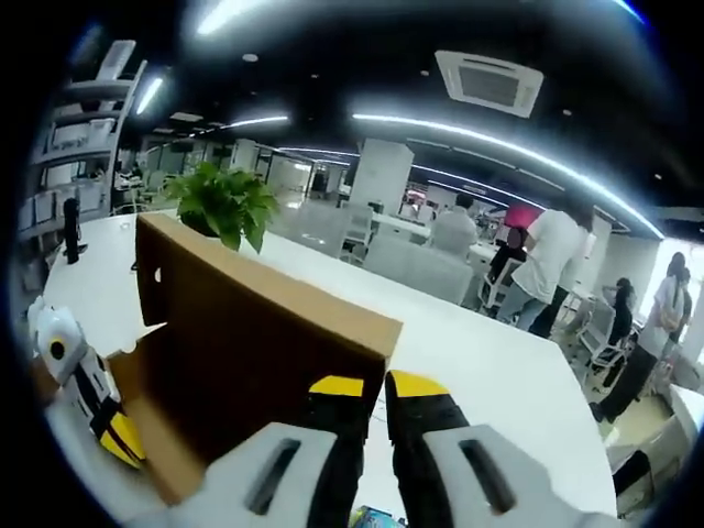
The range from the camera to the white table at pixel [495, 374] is 0.480 metres.
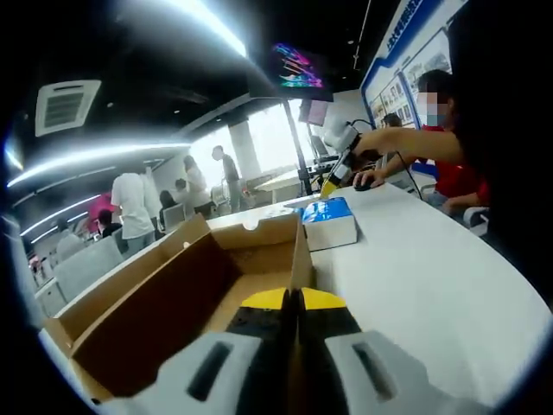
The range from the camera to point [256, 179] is 4.609 metres.
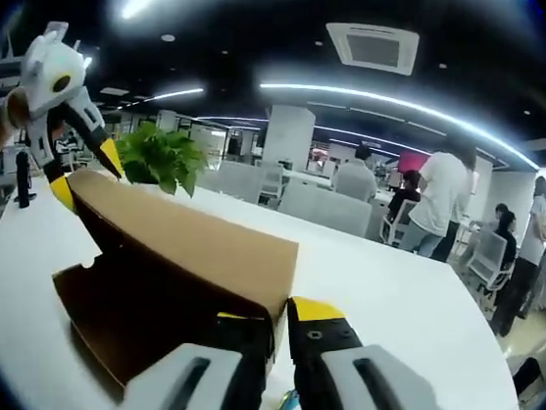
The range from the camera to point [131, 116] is 4.792 metres.
